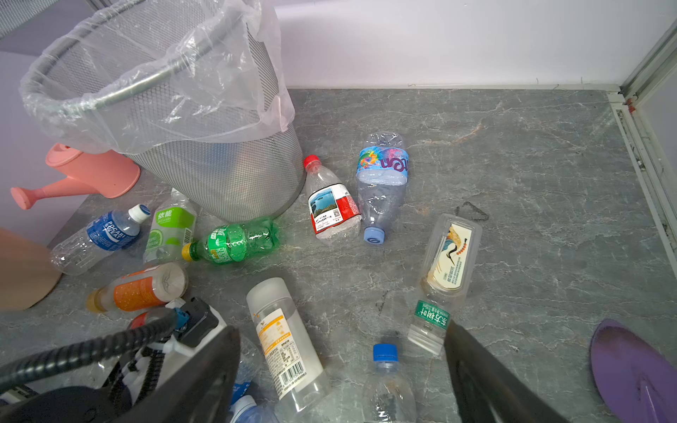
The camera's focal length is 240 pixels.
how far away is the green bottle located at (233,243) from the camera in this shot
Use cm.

38.0

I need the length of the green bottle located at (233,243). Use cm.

16.3

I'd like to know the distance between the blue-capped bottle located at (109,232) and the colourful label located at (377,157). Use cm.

51.6

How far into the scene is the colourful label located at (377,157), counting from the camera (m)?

0.413

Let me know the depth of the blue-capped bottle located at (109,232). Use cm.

44.6

